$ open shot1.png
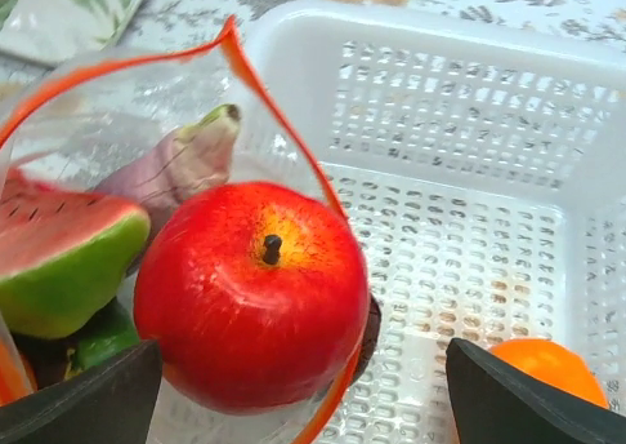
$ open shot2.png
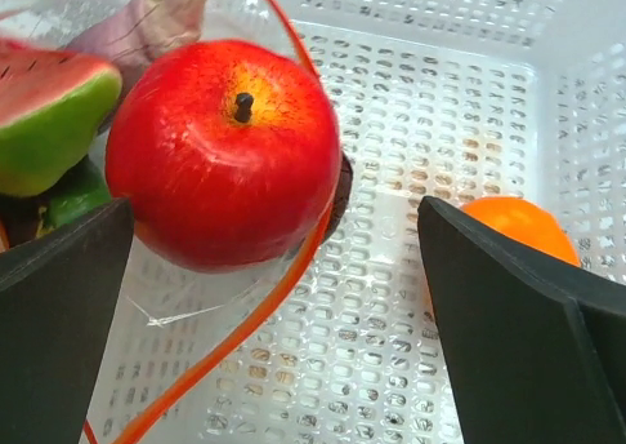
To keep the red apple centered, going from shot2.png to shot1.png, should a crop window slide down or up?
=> down
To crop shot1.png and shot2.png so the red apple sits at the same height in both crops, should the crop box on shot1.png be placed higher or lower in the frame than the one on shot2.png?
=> lower
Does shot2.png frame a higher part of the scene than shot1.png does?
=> no
